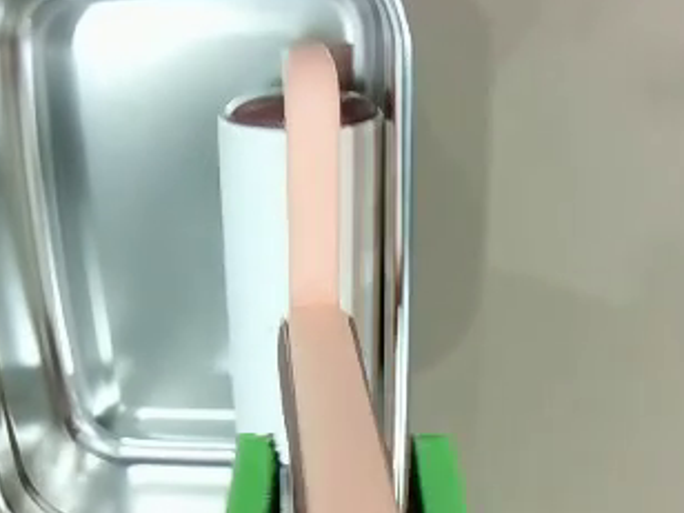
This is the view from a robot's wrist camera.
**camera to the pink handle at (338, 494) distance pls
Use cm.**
Around 12.1cm.

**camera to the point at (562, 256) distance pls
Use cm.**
Around 25.2cm.

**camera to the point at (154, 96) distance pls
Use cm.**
Around 24.0cm.

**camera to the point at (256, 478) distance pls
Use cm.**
Around 13.1cm.

